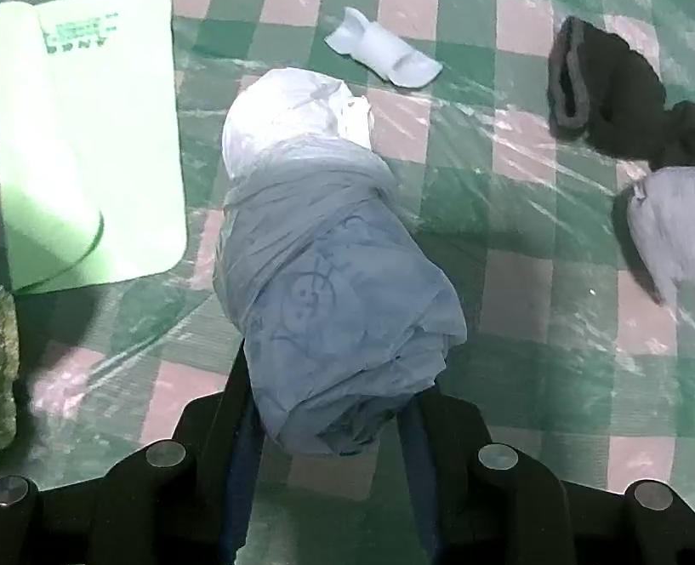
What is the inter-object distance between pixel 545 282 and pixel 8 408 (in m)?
0.22

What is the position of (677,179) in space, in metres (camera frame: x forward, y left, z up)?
(0.169, -0.126, 0.036)

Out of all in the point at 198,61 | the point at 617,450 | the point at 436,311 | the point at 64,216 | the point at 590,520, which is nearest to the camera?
the point at 590,520

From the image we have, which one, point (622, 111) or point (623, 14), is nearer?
point (622, 111)

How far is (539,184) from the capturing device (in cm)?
21.6

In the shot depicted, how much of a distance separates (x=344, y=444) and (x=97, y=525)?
0.05 metres

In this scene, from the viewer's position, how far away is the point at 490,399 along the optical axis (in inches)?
7.54

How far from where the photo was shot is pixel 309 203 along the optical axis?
0.354 feet

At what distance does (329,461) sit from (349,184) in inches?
4.54

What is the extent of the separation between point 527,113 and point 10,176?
0.820 ft

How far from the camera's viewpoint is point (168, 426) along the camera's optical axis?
192mm

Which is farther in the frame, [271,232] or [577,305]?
[577,305]

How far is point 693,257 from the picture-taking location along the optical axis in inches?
6.44

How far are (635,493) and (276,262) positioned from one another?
3.11 inches

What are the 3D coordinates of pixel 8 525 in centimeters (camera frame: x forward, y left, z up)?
(6.0, 4.9, -3.8)

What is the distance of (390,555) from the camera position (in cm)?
16.9

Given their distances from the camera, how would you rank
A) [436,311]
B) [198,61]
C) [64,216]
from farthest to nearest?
1. [198,61]
2. [64,216]
3. [436,311]

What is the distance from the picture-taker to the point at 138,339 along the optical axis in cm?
20.4

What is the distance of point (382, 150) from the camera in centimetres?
22.4

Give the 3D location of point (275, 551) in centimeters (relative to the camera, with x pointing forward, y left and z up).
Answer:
(17.0, 2.5, -9.8)

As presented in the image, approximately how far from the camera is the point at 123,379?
19.9 cm

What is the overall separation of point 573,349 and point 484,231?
0.06 metres

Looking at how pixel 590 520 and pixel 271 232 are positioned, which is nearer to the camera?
pixel 590 520
